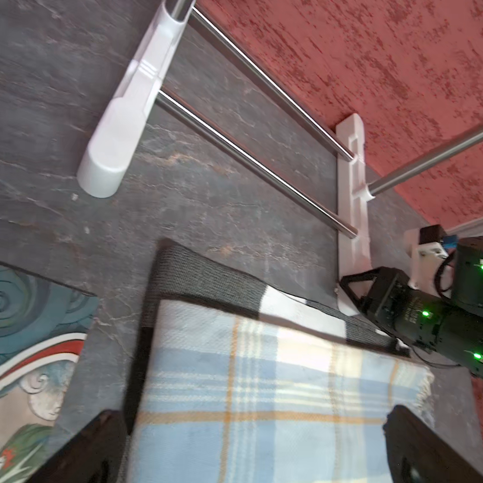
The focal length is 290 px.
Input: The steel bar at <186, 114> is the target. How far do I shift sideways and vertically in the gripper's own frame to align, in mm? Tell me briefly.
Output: Go 80 mm to the left and 73 mm up.
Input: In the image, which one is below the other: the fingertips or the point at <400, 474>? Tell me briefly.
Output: The point at <400, 474> appears below the fingertips in the image.
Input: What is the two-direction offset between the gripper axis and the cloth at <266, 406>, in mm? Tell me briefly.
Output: Go 13 mm to the right and 157 mm down.
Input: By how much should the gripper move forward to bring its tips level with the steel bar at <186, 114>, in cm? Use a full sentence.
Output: Moving straight along its axis, the tool tip reaches the level of the steel bar at <186, 114> after 31.8 cm.
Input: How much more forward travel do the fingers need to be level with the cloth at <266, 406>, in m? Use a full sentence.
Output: In the gripper's forward direction, the gap from the tips to the cloth at <266, 406> measures 0.124 m.
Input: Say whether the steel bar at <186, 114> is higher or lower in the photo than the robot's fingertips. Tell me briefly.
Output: In the photo, the steel bar at <186, 114> appears higher than the robot's fingertips.
